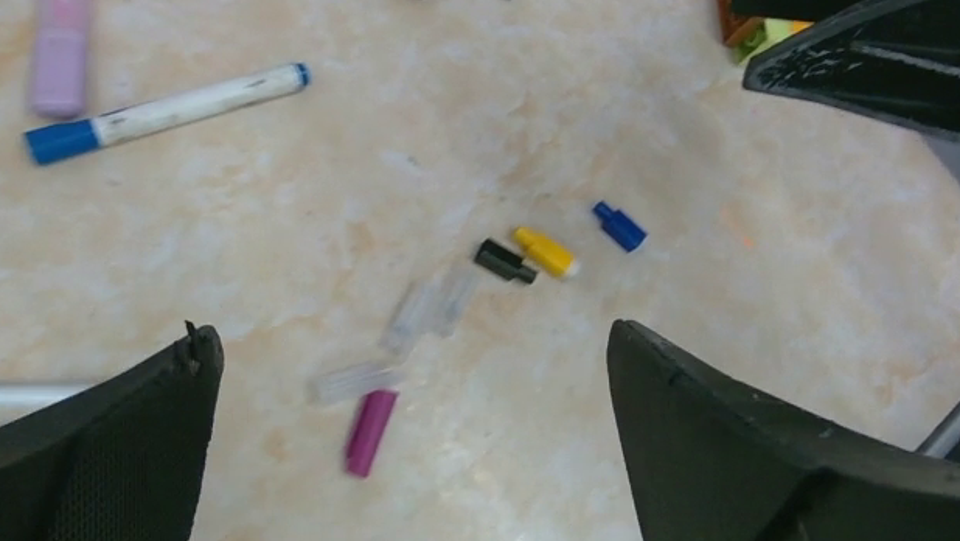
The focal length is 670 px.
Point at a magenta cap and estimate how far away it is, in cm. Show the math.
Pixel: (378, 403)
Opposite edges: (353, 472), (383, 391)
Size in pixels = sqrt((383 - 353)^2 + (472 - 391)^2) = 86 px
True size: about 3.9 cm
Distance = focal length * true size / size in pixels = 670 * 3.9 / 86 = 30.4 cm
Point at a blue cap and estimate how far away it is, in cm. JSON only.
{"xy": [58, 142], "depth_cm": 31.8}
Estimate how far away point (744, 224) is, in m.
0.430
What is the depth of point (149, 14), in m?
0.369
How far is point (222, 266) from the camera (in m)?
0.332
